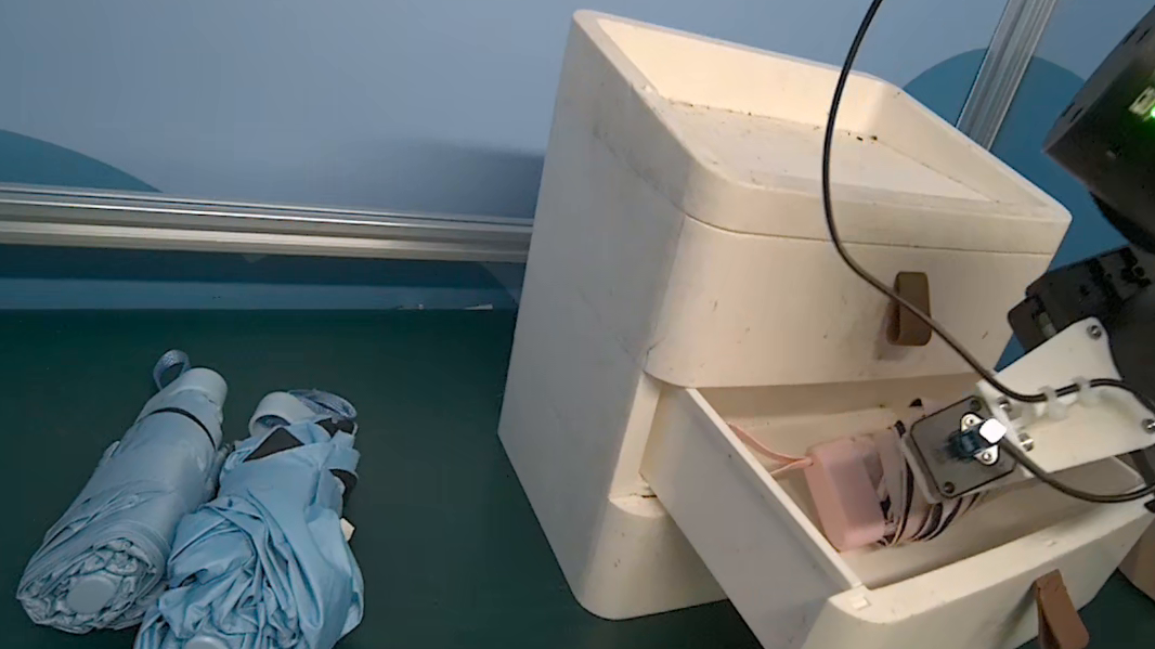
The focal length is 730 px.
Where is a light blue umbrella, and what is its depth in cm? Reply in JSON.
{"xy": [98, 569], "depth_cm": 31.5}
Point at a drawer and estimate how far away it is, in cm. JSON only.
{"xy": [878, 623], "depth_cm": 26.7}
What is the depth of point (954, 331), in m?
0.408
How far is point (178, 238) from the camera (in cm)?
51.9
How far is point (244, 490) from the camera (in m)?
0.344
